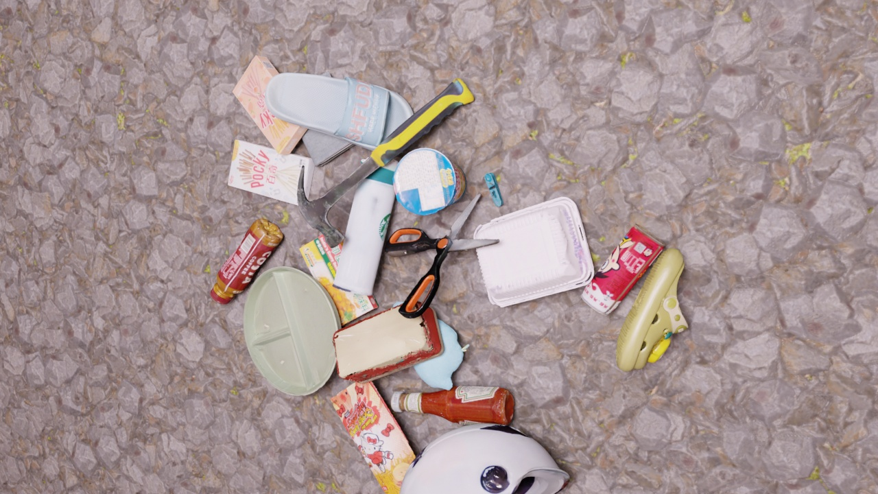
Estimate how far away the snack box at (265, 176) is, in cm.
111.6
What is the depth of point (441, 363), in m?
1.01
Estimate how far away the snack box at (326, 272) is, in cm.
109.0
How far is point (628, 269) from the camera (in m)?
0.89
